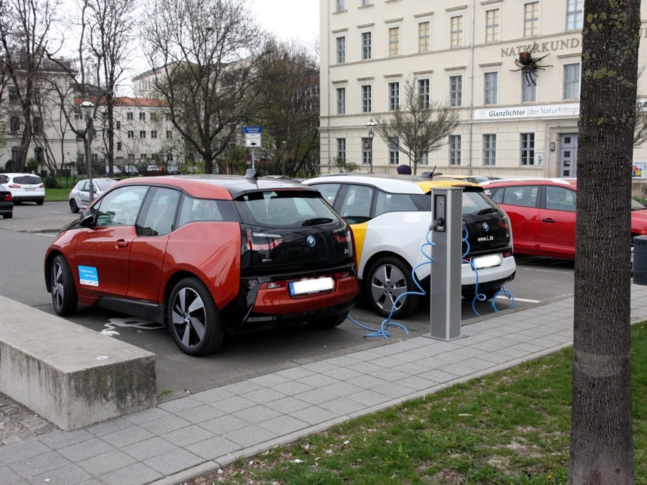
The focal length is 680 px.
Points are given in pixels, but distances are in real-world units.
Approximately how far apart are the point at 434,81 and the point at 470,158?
242 inches

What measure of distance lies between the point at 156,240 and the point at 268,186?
4.06ft

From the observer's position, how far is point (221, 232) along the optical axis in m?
6.12

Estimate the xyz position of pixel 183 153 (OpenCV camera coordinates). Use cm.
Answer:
(-1275, -810, 6156)

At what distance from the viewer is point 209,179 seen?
6912 millimetres

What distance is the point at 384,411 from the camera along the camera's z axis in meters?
4.80

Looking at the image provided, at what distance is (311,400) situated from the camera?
5125 mm

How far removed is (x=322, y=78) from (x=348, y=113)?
376 cm

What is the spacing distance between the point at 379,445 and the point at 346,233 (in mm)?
2983

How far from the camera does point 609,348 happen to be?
3043mm

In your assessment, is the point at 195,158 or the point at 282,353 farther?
the point at 195,158

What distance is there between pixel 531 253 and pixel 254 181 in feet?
23.5

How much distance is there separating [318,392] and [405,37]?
152 ft

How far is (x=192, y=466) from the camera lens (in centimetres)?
397

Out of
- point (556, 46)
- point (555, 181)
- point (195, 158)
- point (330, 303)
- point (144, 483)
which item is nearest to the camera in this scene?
point (144, 483)

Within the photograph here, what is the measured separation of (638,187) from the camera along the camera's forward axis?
37.6m

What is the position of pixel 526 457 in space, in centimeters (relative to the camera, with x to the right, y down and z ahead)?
(121, 128, 403)

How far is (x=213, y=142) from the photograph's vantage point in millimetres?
46276

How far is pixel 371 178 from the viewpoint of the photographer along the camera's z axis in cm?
891

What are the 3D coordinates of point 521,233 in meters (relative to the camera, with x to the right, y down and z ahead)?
(3.64, -0.16, 12.46)

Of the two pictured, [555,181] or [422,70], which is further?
[422,70]

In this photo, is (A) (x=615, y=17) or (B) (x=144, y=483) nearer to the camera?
(A) (x=615, y=17)

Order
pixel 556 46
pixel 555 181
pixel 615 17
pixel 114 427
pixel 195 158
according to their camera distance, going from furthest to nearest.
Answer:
pixel 195 158 > pixel 556 46 > pixel 555 181 > pixel 114 427 > pixel 615 17
